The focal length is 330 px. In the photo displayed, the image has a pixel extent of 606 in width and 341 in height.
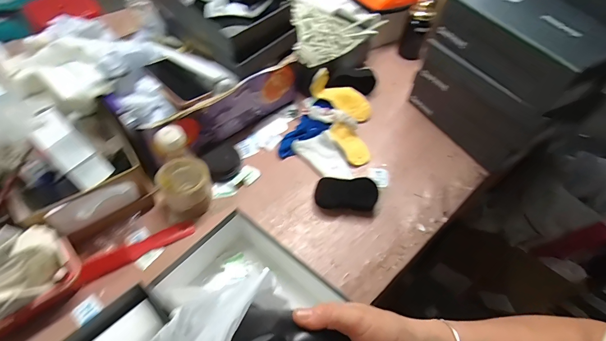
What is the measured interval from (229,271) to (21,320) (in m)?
0.306

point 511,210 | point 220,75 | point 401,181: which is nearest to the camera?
point 220,75

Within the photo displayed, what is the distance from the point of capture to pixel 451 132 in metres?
0.791

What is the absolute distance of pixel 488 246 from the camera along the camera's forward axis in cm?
102.5

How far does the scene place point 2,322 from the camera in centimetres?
48.3

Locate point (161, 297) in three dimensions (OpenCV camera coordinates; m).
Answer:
(-0.202, 0.181, 0.476)

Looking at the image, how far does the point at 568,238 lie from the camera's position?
2.892ft

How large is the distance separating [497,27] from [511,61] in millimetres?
67

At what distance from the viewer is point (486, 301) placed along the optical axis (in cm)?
117.3

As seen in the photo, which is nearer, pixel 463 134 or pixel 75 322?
pixel 75 322

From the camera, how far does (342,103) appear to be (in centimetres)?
82.5

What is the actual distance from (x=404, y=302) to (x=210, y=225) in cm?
104.4

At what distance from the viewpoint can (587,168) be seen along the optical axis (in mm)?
810

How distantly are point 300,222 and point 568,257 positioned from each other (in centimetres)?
78.0

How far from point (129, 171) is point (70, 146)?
0.096 meters

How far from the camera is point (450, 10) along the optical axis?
0.687 m

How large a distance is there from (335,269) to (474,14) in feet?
1.811

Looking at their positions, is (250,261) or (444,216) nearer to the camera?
(250,261)

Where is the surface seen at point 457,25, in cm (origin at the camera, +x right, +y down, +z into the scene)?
(31.8, -29.8, 68.2)

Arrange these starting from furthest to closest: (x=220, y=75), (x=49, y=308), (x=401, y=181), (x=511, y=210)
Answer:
(x=511, y=210)
(x=401, y=181)
(x=220, y=75)
(x=49, y=308)

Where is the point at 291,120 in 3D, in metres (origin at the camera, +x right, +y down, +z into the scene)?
(-0.027, -0.123, 0.814)

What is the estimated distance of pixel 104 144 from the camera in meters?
0.676

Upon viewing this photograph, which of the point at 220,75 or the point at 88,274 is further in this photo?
the point at 220,75
